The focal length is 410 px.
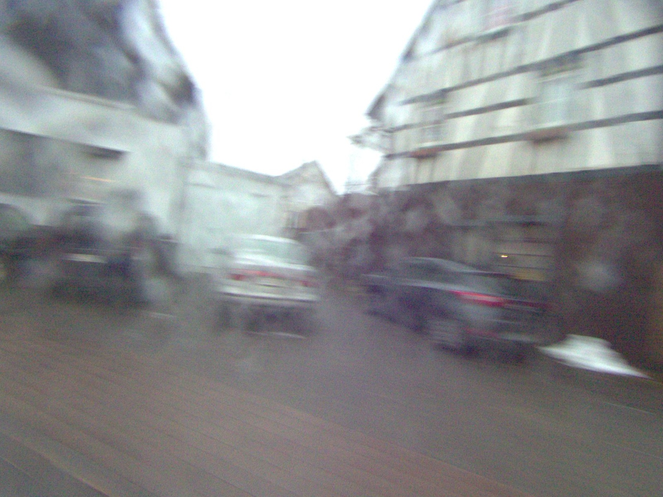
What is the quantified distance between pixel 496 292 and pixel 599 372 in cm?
230

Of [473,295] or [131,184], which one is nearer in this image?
[473,295]

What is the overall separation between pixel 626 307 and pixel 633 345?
604mm

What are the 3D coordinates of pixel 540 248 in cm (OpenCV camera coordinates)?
(446, 0, 856)

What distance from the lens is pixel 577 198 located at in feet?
25.3

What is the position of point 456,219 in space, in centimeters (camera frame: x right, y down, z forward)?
(303, -67, 986)

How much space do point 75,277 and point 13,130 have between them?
246 inches

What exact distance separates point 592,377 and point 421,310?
115 inches

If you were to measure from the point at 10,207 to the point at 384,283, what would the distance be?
9.60 m

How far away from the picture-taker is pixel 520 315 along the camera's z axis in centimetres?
630

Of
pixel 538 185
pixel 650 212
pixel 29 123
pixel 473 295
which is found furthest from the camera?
pixel 29 123

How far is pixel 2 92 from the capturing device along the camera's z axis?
10701 millimetres

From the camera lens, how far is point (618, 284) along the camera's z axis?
6.98 meters

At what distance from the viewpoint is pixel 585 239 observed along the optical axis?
296 inches

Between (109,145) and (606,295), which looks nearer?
(606,295)

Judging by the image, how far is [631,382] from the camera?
5.97 m

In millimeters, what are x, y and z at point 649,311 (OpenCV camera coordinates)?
(5270, 1002, 6557)

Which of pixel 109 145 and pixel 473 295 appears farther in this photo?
pixel 109 145

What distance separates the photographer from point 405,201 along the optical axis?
11.3 m

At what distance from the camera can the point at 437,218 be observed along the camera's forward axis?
10254mm

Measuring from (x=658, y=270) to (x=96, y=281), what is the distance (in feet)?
30.3

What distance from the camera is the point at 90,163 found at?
37.3 feet

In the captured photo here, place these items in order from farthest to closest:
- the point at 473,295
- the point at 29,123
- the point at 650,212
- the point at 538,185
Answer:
the point at 29,123 > the point at 538,185 > the point at 650,212 > the point at 473,295
